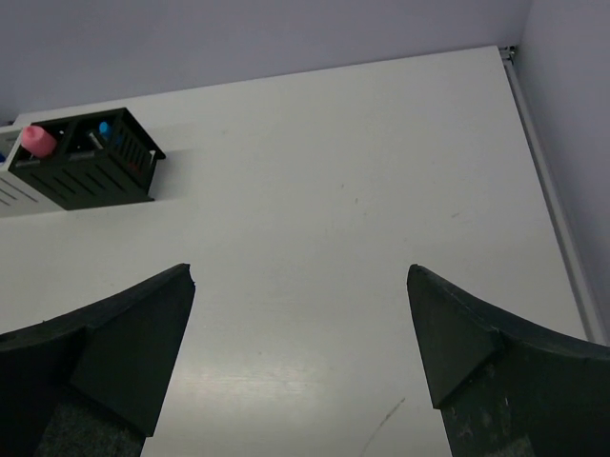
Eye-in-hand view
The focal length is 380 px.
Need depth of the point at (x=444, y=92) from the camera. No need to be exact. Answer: 66 cm
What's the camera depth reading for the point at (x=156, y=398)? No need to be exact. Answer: 12 cm
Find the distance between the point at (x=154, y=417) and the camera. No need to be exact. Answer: 12 cm
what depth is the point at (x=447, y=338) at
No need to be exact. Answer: 10 cm
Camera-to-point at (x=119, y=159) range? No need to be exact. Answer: 59 cm
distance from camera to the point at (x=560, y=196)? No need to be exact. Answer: 54 cm
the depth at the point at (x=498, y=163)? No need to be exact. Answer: 57 cm
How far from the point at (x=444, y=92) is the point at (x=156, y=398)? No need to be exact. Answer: 68 cm
